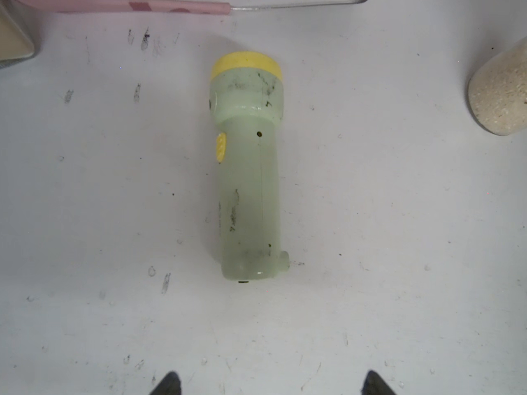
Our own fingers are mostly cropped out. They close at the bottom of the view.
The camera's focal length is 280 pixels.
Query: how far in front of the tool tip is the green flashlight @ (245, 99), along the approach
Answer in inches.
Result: 4.0 inches
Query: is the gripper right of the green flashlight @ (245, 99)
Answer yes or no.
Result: yes
